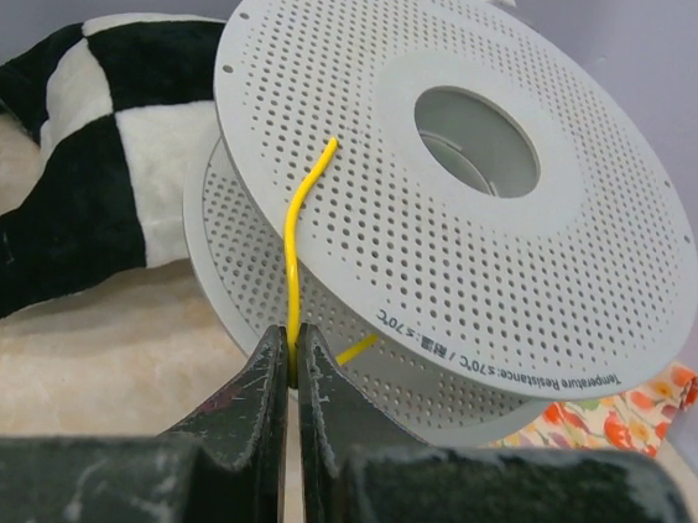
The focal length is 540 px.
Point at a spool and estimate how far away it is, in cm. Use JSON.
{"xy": [496, 250], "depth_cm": 16.9}
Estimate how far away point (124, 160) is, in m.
0.44
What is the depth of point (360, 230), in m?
0.15
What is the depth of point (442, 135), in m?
0.23
